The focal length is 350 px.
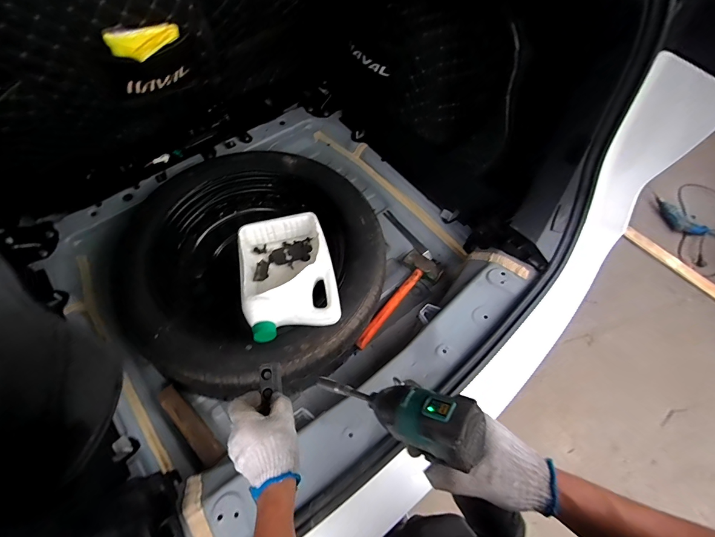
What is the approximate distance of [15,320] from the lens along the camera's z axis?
360 millimetres

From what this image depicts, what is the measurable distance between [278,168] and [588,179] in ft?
2.441

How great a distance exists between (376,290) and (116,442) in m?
0.634

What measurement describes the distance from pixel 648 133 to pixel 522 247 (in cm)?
35.3

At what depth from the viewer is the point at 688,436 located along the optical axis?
4.839 feet

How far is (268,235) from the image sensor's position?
915 mm

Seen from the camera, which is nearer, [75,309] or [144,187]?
[75,309]

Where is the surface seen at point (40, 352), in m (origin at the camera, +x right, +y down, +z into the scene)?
(-0.372, 0.098, 0.398)

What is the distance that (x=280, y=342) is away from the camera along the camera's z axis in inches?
28.98

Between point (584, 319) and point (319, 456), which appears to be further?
point (584, 319)

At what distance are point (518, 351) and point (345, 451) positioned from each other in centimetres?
59.6

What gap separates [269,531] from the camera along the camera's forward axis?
1.244ft

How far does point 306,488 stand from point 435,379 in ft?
0.976

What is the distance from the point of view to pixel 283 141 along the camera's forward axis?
1.193 meters

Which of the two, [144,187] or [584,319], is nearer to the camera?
[144,187]

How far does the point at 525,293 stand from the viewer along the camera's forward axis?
2.569ft

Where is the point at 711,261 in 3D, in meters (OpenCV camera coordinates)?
(1.823, -0.038, 1.909)

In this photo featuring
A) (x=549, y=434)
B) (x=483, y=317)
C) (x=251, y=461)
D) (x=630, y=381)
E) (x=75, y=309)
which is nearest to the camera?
(x=251, y=461)

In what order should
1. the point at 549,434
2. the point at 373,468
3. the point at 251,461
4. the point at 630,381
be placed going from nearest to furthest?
the point at 251,461 → the point at 373,468 → the point at 549,434 → the point at 630,381

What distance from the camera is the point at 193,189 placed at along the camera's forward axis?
93.6cm

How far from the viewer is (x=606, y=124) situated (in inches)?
26.77

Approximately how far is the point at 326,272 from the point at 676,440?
1610mm

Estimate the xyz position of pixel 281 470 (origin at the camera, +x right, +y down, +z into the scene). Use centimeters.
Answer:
(-9.0, 23.8, 41.7)
